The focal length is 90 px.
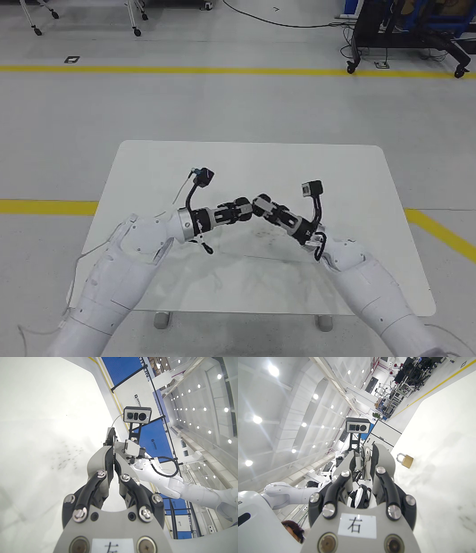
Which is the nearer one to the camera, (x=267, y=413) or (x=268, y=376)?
(x=268, y=376)

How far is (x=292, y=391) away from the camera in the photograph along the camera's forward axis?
9.121ft

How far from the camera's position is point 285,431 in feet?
10.416

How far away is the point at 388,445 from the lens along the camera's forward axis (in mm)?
2288

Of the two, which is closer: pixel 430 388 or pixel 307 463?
pixel 430 388

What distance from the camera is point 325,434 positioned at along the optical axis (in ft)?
18.294

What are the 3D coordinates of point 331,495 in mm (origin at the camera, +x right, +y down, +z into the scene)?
(-20, 34, 66)

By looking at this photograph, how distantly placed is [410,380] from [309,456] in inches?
252.52

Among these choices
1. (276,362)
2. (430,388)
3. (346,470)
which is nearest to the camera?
(346,470)

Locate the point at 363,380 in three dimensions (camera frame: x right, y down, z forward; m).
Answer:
(0.413, -4.738, 5.865)

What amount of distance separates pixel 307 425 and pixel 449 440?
15.577ft

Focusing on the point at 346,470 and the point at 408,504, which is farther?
the point at 346,470

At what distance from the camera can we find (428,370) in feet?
10.573

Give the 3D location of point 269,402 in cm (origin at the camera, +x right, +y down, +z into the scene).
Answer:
(-259.7, -140.0, 236.5)

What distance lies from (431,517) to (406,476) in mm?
165

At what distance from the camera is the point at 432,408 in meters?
0.382

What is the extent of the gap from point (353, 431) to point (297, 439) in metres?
4.681

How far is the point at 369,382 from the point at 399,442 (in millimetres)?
7054

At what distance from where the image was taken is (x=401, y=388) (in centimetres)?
441.9

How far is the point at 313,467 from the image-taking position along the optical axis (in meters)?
5.502

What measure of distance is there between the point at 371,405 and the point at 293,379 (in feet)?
12.283

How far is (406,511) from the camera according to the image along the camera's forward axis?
58mm

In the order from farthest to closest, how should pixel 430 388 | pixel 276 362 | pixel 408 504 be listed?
pixel 430 388 > pixel 276 362 > pixel 408 504
